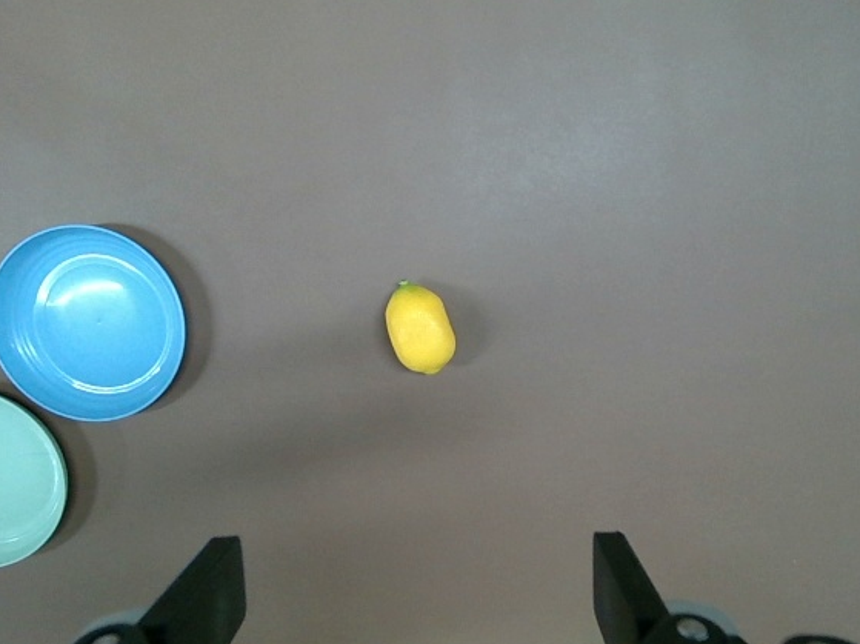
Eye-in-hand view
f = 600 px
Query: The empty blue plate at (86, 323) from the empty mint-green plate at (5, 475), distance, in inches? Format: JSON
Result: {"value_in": 7.4}
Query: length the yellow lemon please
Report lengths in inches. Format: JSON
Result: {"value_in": 3.6}
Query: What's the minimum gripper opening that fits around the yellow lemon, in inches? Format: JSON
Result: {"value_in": 2.4}
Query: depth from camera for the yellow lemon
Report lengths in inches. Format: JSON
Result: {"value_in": 21.4}
